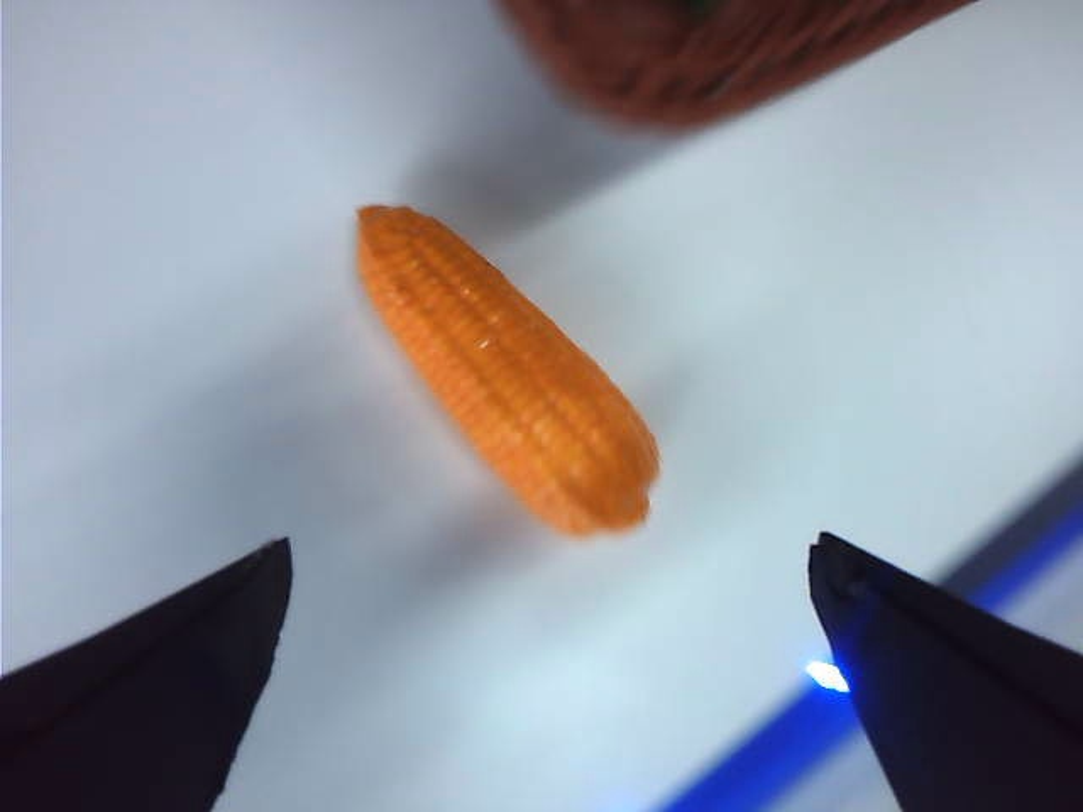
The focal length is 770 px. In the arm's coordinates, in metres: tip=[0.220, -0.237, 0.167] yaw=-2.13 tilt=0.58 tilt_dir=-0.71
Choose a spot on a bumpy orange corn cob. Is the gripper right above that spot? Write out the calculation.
Bumpy orange corn cob: pixel (532, 401)
Spot straight below the gripper: (517, 568)
Gap right in the image ≈ 0.001 m
Gap up in the image ≈ 0.047 m
Image right, in the arm's axes = (cos(yaw), sin(yaw)) = (cos(-2.13), sin(-2.13)) = (-0.531, -0.848)
Image up, in the arm's axes = (-sin(yaw), cos(yaw)) = (0.848, -0.531)
Move = gap right × image right + gap up × image up = 0.001 × (-0.531, -0.848) + 0.047 × (0.848, -0.531) = (0.039, -0.026) m
Target = tip + move = (0.220, -0.237) + (0.039, -0.026) = (0.259, -0.263) m
Distance to move = √(0.039² + (-0.026)²) = 0.047 m
Lined up (within 0.02 m)? 0.047 ≥ 0.02, so no
